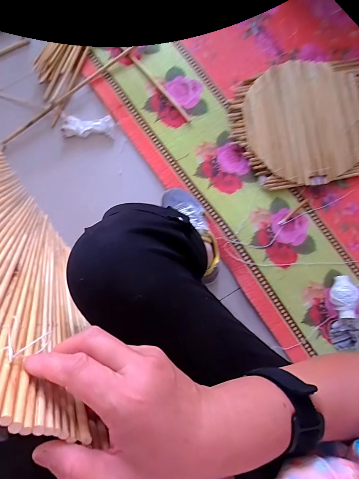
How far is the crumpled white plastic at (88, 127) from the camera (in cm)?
74.1
